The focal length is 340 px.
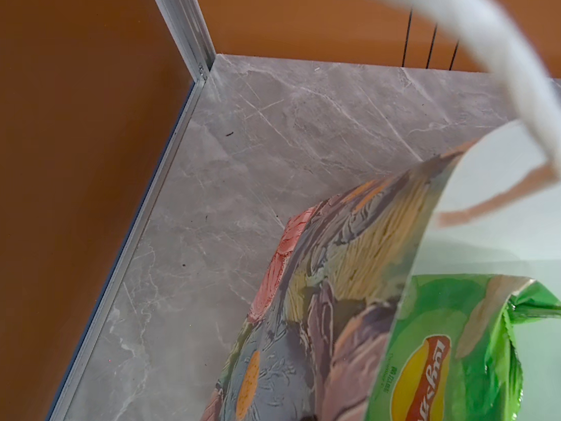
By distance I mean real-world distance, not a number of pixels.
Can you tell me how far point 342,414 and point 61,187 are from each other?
1.384 feet

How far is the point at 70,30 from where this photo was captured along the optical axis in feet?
1.340

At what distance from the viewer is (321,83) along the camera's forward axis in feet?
1.766

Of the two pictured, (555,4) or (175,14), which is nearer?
(555,4)

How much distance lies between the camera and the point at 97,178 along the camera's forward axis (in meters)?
0.453

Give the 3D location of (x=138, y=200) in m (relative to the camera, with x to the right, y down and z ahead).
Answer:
(-0.194, -0.010, 0.514)

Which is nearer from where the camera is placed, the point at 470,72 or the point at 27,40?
the point at 27,40

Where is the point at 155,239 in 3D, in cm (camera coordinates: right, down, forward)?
(-15.5, 3.7, 45.9)

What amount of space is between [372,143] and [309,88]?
13.6cm

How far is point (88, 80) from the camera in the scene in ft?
1.428

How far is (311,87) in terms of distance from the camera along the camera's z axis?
537mm

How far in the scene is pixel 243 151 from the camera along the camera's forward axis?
19.70 inches

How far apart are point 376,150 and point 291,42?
0.232 m

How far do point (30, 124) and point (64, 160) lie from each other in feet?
0.155

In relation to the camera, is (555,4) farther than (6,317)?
Yes

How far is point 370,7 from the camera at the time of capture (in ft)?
1.611

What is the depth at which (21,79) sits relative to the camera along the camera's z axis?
1.192 ft

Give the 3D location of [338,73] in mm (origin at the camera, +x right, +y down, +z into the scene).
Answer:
(93, -197, 542)

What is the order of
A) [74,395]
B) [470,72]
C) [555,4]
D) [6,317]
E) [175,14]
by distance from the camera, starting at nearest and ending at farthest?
1. [6,317]
2. [74,395]
3. [555,4]
4. [470,72]
5. [175,14]

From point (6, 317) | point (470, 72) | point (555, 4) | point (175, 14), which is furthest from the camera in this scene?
point (175, 14)

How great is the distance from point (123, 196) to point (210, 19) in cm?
29.5

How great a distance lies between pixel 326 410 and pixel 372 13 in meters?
0.531

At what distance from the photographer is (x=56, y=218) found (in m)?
0.406
